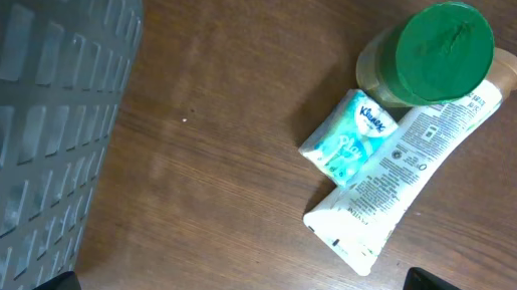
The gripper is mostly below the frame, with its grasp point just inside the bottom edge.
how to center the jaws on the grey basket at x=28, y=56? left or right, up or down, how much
left 81mm / up 58mm
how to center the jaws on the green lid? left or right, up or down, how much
right 130mm / up 47mm
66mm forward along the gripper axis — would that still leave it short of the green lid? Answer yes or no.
yes
